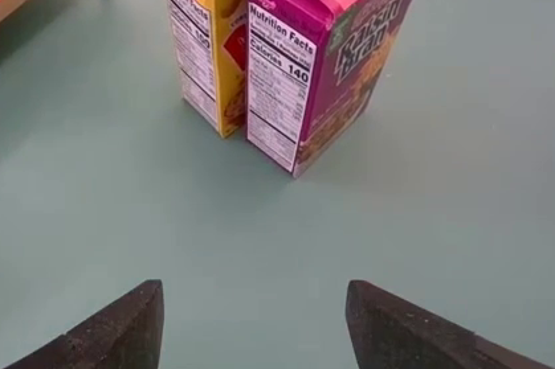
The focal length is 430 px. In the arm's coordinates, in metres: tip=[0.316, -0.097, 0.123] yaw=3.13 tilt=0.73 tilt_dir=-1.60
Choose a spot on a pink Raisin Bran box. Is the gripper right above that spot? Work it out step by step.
Pink Raisin Bran box: at (323, 25)
Spot straight below the gripper: (233, 349)
Offset right in the image ≈ 0.030 m
Offset up in the image ≈ 0.102 m
Image right, in the arm's axes = (cos(yaw), sin(yaw)) = (cos(3.13), sin(3.13)) = (-1.000, 0.012)
Image up, in the arm's axes = (-sin(yaw), cos(yaw)) = (-0.012, -1.000)
Move = offset right × image right + offset up × image up = 0.030 × (-1.000, 0.012) + 0.102 × (-0.012, -1.000) = (-0.031, -0.102) m
Goal = tip + move = (0.316, -0.097) + (-0.031, -0.102) = (0.285, -0.199) m
Length of the move = √((-0.031)² + (-0.102)²) = 0.107 m
Lined up (within 0.02 m)? 0.107 ≥ 0.02, so no
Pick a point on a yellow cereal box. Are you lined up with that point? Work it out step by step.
Yellow cereal box: at (205, 3)
Spot straight below the gripper: (233, 349)
Offset right in the image ≈ -0.014 m
Offset up in the image ≈ 0.133 m
Image right, in the arm's axes = (cos(yaw), sin(yaw)) = (cos(3.13), sin(3.13)) = (-1.000, 0.012)
Image up, in the arm's axes = (-sin(yaw), cos(yaw)) = (-0.012, -1.000)
Move = offset right × image right + offset up × image up = -0.014 × (-1.000, 0.012) + 0.133 × (-0.012, -1.000) = (0.012, -0.133) m
Goal = tip + move = (0.316, -0.097) + (0.012, -0.133) = (0.328, -0.230) m
Length of the move = √(0.012² + (-0.133)²) = 0.134 m
Lined up (within 0.02 m)? 0.134 ≥ 0.02, so no
